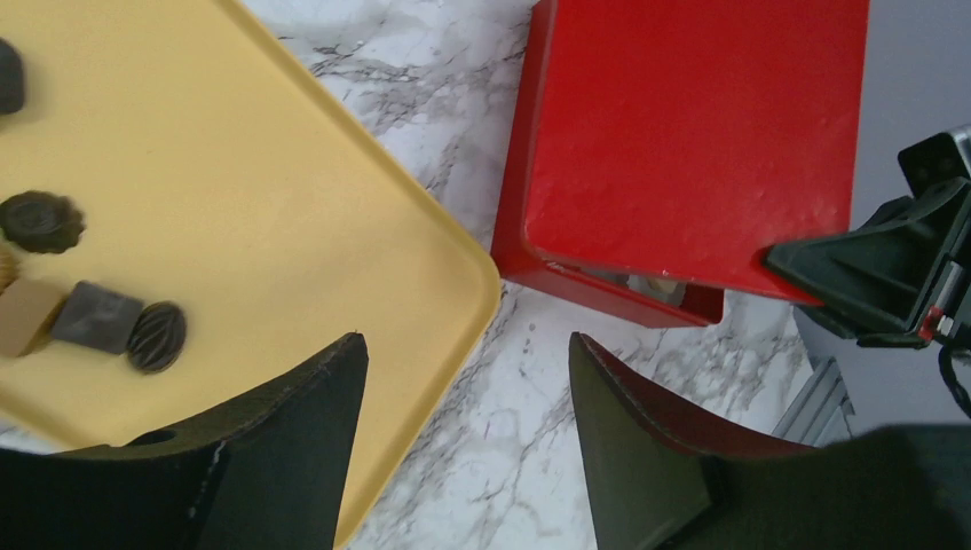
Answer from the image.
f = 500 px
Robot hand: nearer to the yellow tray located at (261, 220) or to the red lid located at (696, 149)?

The yellow tray

